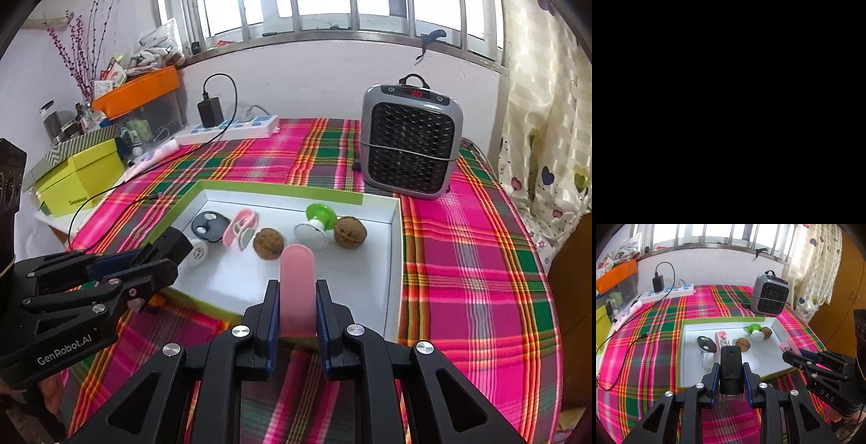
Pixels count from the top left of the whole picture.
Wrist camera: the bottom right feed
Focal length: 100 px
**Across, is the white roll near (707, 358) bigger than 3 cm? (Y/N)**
N

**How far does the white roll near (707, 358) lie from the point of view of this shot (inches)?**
6 in

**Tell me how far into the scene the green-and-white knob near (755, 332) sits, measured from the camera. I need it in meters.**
0.22 m

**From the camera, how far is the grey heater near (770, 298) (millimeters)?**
275 mm

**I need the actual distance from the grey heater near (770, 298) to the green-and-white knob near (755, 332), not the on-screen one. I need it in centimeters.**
14 cm

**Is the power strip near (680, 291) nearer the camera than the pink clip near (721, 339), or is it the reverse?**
the pink clip

